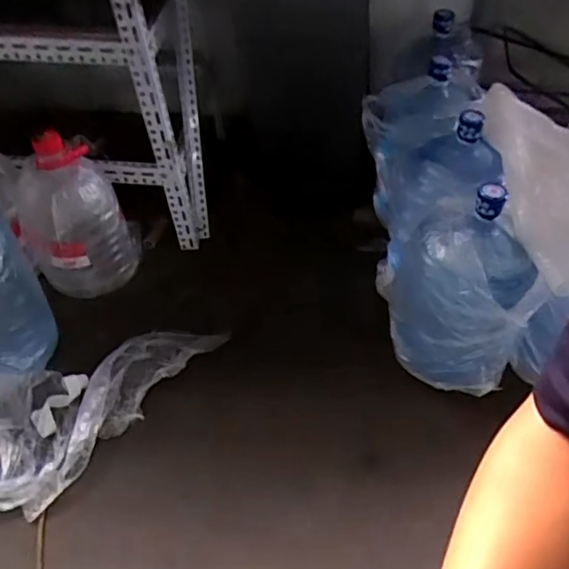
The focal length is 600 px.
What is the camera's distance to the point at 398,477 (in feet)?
4.515

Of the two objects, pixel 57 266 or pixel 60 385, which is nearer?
pixel 60 385

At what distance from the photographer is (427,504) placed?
1327mm

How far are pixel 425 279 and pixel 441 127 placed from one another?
49.6cm

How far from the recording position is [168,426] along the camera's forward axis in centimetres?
143.5

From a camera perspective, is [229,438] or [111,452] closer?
[111,452]

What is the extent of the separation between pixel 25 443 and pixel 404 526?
843 millimetres

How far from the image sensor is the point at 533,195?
115.4 centimetres

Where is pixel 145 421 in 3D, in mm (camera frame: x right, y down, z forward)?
(-322, 320, 1398)

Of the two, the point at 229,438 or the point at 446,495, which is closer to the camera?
the point at 446,495

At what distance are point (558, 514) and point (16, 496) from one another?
1.189 m

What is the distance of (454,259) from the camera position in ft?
3.804

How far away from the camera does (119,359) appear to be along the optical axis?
4.839 feet

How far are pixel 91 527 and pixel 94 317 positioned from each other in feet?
2.124

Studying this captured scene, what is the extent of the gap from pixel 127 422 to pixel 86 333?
388 mm

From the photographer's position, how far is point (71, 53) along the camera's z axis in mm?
1360

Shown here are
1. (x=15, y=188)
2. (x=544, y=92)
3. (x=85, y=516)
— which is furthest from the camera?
(x=544, y=92)

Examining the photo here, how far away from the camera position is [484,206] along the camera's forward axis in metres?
1.144

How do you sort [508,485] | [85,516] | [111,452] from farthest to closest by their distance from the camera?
[111,452] → [85,516] → [508,485]

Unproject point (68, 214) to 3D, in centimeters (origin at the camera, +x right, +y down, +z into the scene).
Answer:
(-50.6, -16.4, 143.4)

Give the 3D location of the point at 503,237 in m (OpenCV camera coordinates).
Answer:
(0.432, -0.093, 1.168)

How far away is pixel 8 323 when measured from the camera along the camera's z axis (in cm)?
133.2

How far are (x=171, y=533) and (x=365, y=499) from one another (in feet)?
1.425
